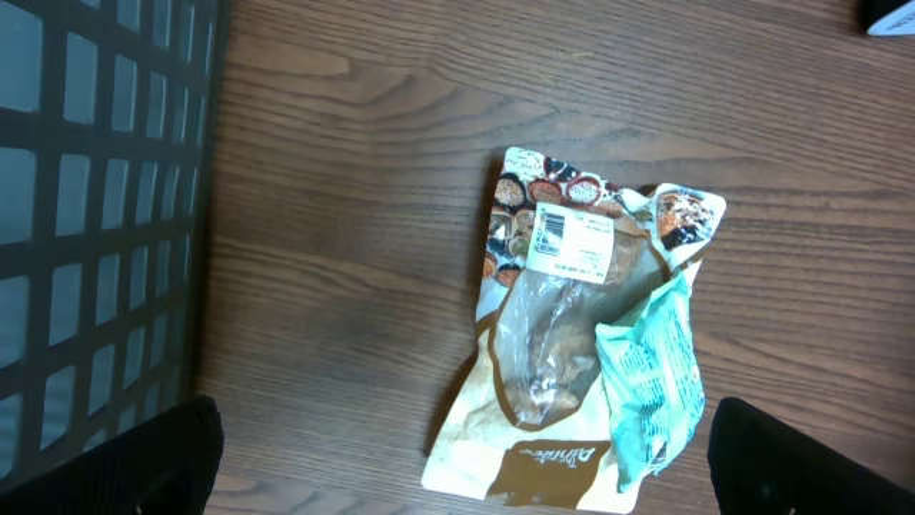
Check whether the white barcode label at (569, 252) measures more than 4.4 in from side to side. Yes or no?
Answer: no
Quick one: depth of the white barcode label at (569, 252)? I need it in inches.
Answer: 10.8 in
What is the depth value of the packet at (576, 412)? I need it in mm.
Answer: 293 mm
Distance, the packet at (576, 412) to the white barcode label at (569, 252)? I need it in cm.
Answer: 10.3 cm
